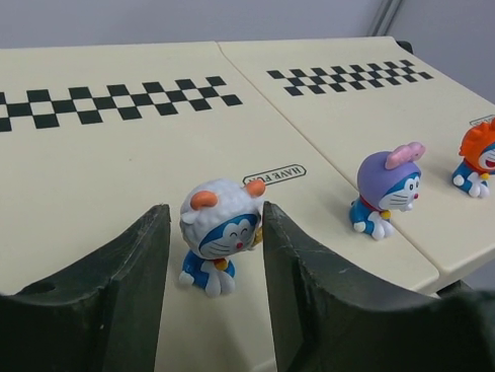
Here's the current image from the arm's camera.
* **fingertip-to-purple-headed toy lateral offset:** 7.8 cm to the right
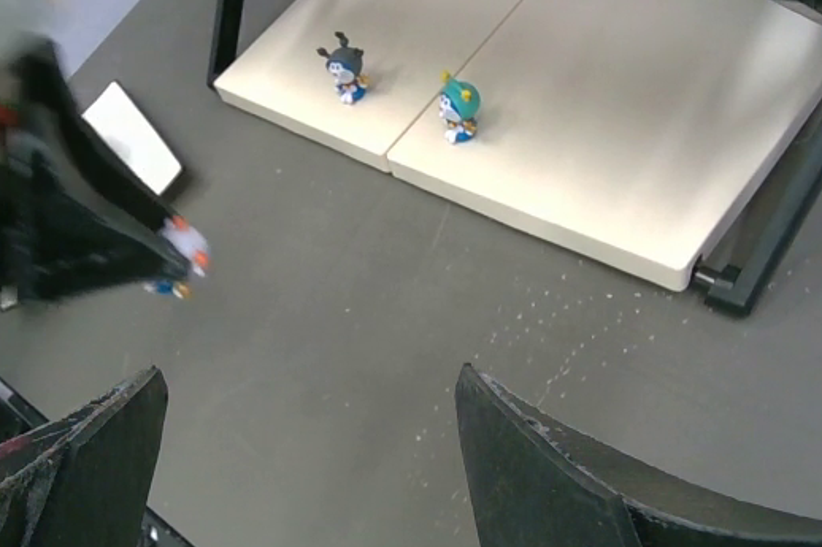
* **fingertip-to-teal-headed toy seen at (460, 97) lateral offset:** 9.8 cm to the right
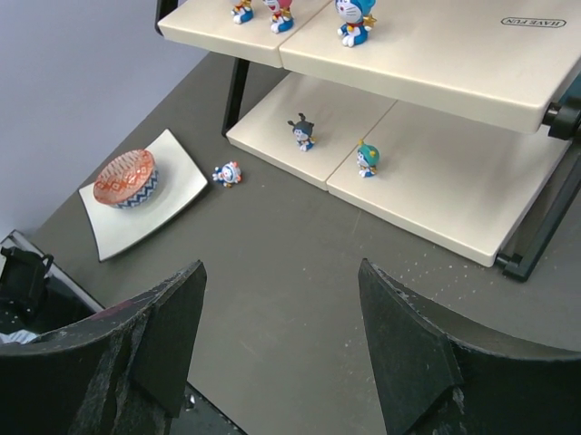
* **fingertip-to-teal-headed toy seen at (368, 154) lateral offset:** 10.3 cm to the right
